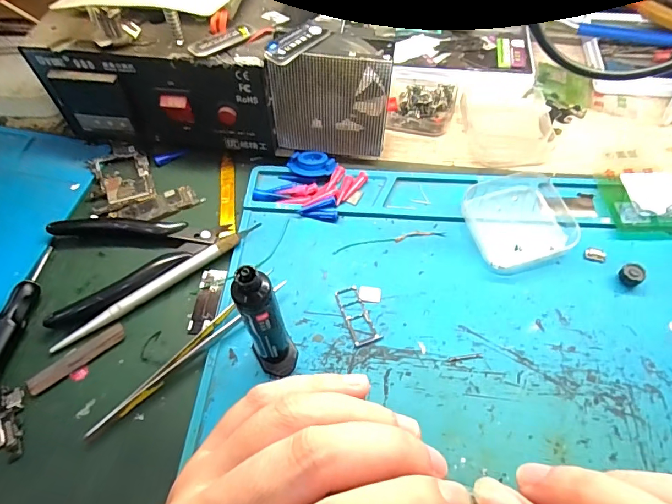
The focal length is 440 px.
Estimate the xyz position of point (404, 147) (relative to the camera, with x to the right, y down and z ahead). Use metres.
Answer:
(0.055, -0.084, 0.353)

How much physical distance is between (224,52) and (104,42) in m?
0.074

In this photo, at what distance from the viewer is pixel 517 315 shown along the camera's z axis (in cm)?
26.8

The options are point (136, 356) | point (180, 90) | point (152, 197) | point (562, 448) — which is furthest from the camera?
point (152, 197)

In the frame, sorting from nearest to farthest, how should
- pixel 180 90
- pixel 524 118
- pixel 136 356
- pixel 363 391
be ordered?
pixel 363 391
pixel 136 356
pixel 180 90
pixel 524 118

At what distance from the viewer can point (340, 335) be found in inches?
10.35

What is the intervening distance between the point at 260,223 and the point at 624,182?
10.27 inches

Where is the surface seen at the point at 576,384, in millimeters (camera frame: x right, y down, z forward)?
(134, 74, 244)

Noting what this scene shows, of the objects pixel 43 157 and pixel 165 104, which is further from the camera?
pixel 43 157

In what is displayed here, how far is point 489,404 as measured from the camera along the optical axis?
0.790 ft

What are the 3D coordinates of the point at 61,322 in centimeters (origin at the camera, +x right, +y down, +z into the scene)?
(-16.8, 4.3, 26.8)

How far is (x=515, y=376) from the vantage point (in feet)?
0.814

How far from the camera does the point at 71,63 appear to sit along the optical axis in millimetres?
285

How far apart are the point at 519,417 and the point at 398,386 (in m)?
0.066

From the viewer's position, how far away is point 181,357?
25.3 centimetres

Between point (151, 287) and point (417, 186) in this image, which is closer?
point (151, 287)

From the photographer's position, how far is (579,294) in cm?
27.4

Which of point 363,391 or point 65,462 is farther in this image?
point 65,462

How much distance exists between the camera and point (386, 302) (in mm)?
275

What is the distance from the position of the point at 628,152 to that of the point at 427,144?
149 millimetres

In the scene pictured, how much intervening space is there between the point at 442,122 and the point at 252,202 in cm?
17.0

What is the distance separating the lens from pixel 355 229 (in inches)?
11.99

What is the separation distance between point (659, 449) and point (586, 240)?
0.128 m
